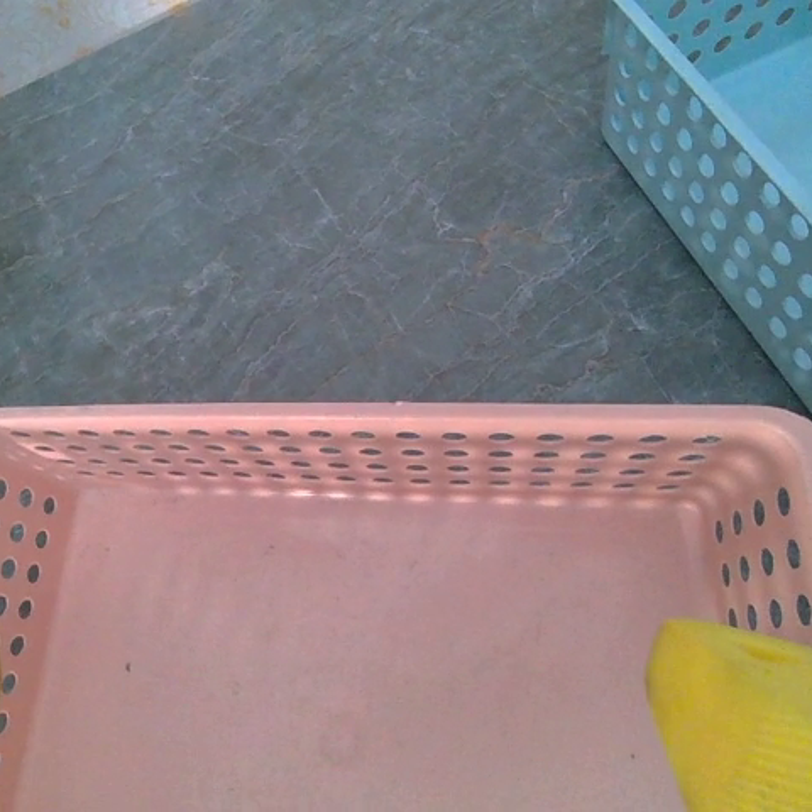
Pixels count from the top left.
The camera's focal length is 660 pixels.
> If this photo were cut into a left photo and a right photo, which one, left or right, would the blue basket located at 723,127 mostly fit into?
right
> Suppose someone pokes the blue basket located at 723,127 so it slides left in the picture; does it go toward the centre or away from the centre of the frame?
toward the centre
